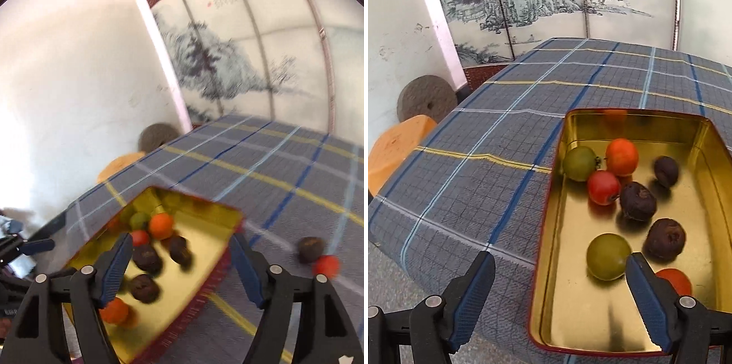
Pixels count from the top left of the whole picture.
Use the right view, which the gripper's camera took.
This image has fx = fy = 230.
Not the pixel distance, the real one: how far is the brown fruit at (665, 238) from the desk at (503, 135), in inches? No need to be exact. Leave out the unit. 10
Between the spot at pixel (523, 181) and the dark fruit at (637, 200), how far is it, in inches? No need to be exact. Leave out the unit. 5
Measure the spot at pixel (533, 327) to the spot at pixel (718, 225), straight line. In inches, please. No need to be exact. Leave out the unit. 8
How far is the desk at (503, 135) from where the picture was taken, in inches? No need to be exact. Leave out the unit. 13
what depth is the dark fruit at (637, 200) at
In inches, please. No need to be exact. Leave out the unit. 7
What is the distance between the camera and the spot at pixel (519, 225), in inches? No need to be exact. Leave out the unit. 9
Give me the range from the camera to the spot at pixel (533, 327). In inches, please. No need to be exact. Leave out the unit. 5
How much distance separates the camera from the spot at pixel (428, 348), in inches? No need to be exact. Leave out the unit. 2
